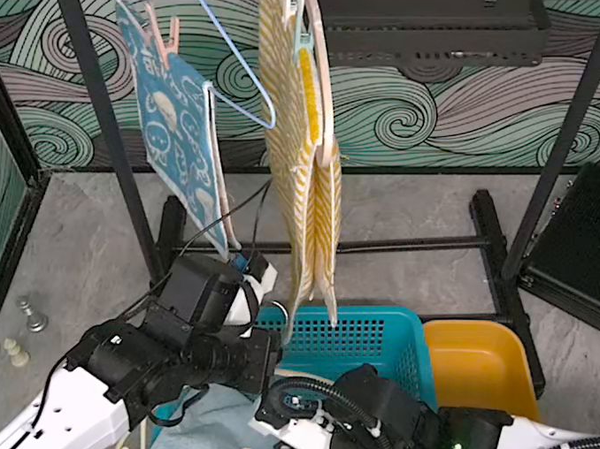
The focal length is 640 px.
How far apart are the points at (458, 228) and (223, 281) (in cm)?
66.3
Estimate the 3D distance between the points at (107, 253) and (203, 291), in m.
0.60
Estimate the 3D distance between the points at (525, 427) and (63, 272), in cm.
80.8
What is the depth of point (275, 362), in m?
0.76
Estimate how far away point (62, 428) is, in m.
0.48
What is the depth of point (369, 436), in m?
0.56
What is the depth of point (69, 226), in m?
1.15
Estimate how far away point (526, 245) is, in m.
0.96
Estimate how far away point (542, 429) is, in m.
0.54
